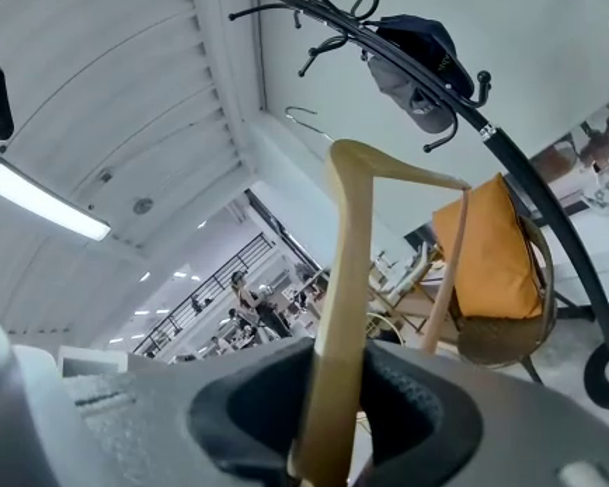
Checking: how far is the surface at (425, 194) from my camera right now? The surface at (425, 194) sits about 112.8 cm away.
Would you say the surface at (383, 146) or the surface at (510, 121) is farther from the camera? Probably the surface at (383, 146).
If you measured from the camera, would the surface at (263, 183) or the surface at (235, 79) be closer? The surface at (235, 79) is the nearer one.
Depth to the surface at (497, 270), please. Somewhere near 56.6 cm.
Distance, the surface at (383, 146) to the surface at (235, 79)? Best guess: 143.7 cm.
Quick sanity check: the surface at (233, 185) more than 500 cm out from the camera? No.
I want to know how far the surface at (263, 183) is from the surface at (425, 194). 255.4 cm
